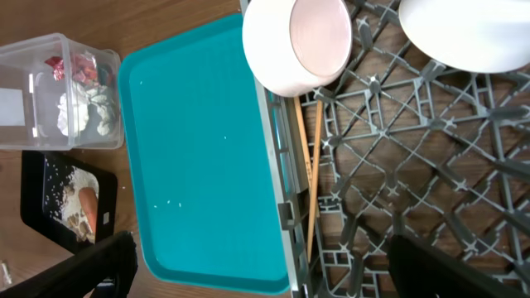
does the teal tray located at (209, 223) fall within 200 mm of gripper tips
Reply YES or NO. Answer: NO
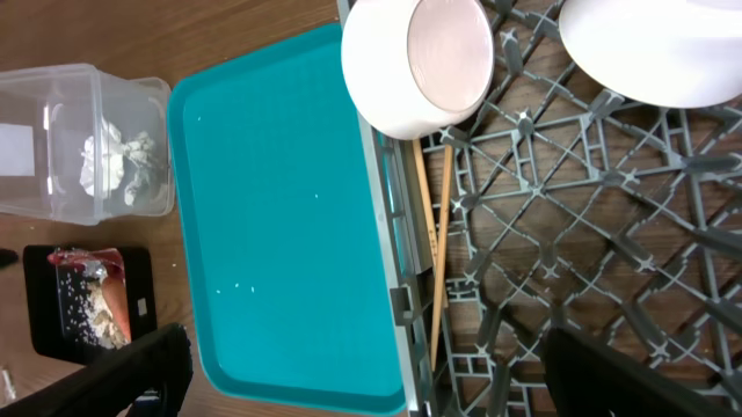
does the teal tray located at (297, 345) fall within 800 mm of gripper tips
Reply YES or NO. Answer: YES
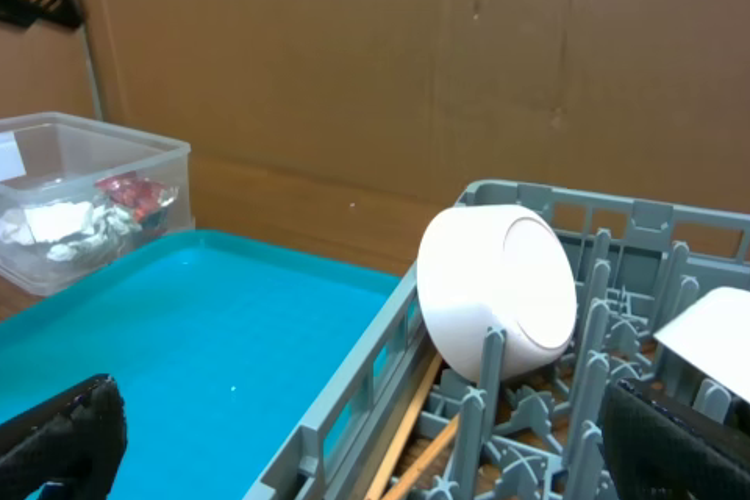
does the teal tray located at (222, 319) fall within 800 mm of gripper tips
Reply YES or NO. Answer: YES
